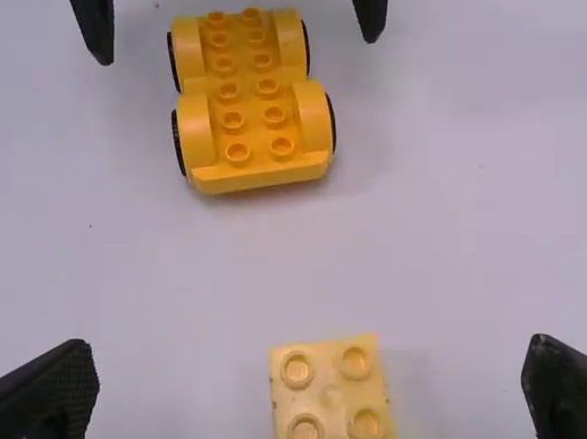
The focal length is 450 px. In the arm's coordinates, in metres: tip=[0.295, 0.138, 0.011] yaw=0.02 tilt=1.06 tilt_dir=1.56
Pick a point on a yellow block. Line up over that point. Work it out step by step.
Yellow block: pixel (332, 420)
Where the gripper would land: (302, 392)
Offset right in the picture ≈ 0.008 m
Offset up in the picture ≈ -0.006 m
Picture right, in the arm's axes = (cos(yaw), sin(yaw)) = (cos(0.02), sin(0.02)) = (1.000, 0.020)
Picture up, in the arm's axes = (-sin(yaw), cos(yaw)) = (-0.020, 1.000)
Move = offset right × picture right + offset up × picture up = 0.008 × (1.000, 0.020) + (-0.006) × (-0.020, 1.000) = (0.008, -0.006) m
Goal = tip + move = (0.295, 0.138) + (0.008, -0.006) = (0.303, 0.132) m
Length of the move = √(0.008² + (-0.006)²) = 0.010 m
Lined up already (within 0.02 m)? 0.010 < 0.02, so yes
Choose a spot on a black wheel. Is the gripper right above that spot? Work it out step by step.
Black wheel: pixel (175, 131)
Where the gripper would land: (302, 392)
Offset right in the picture ≈ -0.047 m
Offset up in the picture ≈ 0.090 m
Picture right, in the arm's axes = (cos(yaw), sin(yaw)) = (cos(0.02), sin(0.02)) = (1.000, 0.020)
Picture up, in the arm's axes = (-sin(yaw), cos(yaw)) = (-0.020, 1.000)
Move = offset right × picture right + offset up × picture up = -0.047 × (1.000, 0.020) + 0.090 × (-0.020, 1.000) = (-0.049, 0.089) m
Goal = tip + move = (0.295, 0.138) + (-0.049, 0.089) = (0.246, 0.227) m
Length of the move = √((-0.049)² + 0.089²) = 0.102 m
Lined up (within 0.02 m)? 0.102 ≥ 0.02, so no
